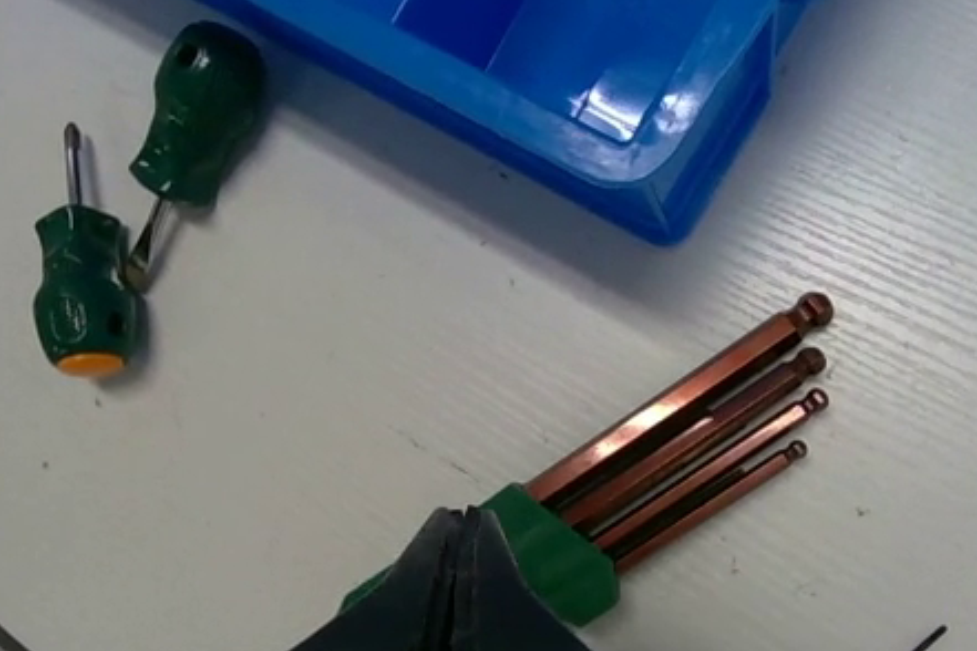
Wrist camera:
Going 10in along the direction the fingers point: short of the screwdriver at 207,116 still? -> no
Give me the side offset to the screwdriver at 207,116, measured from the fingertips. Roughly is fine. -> left 0.09m
